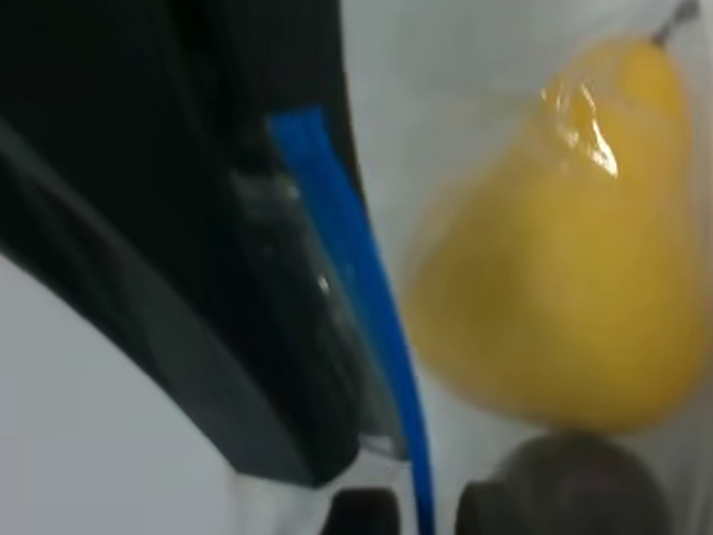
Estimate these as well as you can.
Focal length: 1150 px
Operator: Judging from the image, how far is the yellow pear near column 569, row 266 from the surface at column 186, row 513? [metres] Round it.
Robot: Around 0.32 m.
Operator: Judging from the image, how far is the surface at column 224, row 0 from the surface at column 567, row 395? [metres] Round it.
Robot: Around 0.14 m.
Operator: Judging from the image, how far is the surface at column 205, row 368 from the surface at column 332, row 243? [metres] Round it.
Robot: Around 0.02 m.
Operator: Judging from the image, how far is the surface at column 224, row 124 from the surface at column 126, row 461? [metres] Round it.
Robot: Around 0.39 m.
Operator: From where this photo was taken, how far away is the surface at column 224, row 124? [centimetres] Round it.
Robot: Somewhere near 11 cm.
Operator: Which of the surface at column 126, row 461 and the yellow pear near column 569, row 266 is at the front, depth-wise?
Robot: I'd say the yellow pear near column 569, row 266.
